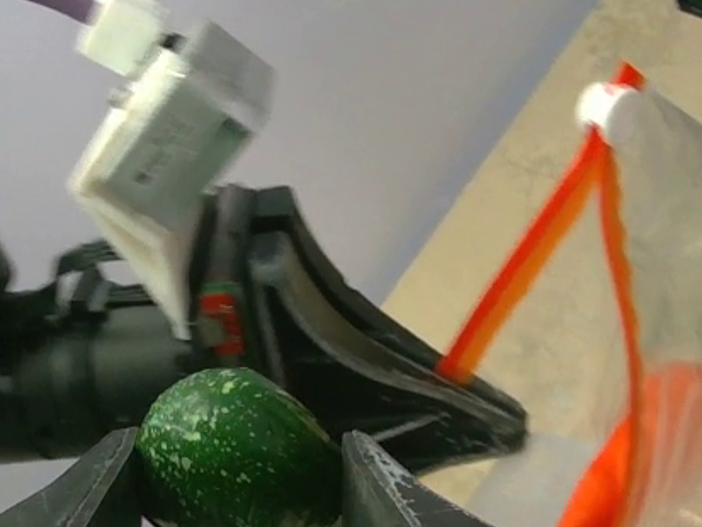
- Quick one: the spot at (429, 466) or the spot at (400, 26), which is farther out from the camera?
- The spot at (400, 26).
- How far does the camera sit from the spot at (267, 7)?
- About 590 mm.
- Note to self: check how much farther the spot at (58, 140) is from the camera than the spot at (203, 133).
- About 395 mm.
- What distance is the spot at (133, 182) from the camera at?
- About 168 mm.
